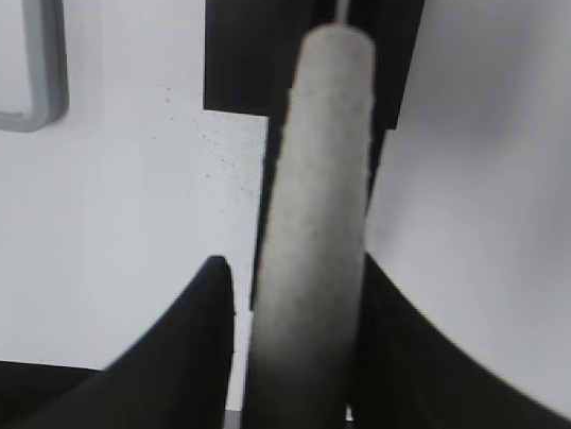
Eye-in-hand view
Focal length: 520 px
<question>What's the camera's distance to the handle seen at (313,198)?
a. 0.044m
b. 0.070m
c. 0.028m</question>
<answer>b</answer>
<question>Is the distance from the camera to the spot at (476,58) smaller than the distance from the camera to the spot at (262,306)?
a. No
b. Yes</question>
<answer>a</answer>
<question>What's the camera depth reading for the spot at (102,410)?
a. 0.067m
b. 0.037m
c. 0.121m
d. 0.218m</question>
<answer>a</answer>
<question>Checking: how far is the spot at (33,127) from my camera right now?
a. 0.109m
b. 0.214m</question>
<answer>b</answer>
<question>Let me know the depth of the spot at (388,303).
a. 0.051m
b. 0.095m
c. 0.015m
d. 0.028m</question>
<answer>b</answer>
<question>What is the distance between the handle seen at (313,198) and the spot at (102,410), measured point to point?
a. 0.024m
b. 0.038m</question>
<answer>b</answer>
